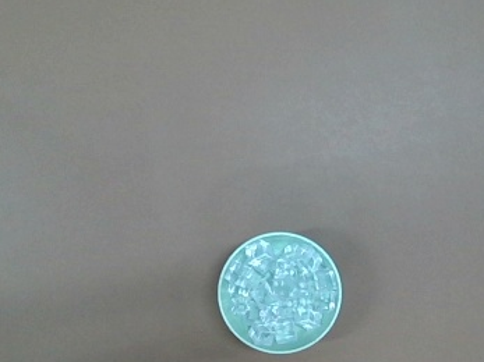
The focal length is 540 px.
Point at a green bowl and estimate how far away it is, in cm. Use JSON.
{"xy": [237, 325], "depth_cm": 59.7}
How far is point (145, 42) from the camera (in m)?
0.60
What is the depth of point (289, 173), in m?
0.62
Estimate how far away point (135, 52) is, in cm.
60.5
